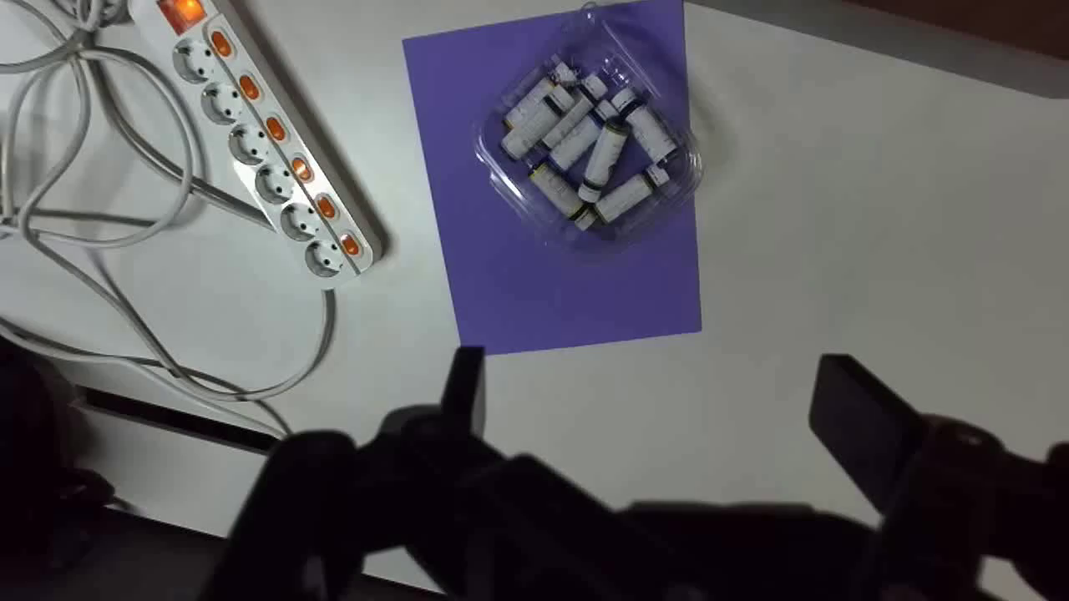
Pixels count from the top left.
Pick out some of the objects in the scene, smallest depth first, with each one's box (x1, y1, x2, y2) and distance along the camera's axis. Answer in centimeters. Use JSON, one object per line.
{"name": "small labeled vial", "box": [578, 119, 631, 203], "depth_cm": 55.1}
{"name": "small labeled vial", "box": [612, 88, 677, 164], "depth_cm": 55.3}
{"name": "small labeled vial", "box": [504, 62, 576, 129], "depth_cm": 55.6}
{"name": "clear plastic container", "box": [474, 3, 702, 255], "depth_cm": 56.1}
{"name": "small labeled vial", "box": [541, 74, 608, 150], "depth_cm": 56.2}
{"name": "small labeled vial", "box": [501, 86, 575, 160], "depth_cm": 56.6}
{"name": "small labeled vial", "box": [550, 100, 618, 172], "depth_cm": 56.7}
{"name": "small labeled vial", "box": [594, 164, 670, 224], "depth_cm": 57.3}
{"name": "white power strip", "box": [129, 0, 382, 289], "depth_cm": 58.2}
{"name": "small labeled vial", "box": [529, 162, 595, 230], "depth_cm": 58.8}
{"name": "purple paper sheet", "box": [403, 0, 702, 354], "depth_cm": 65.1}

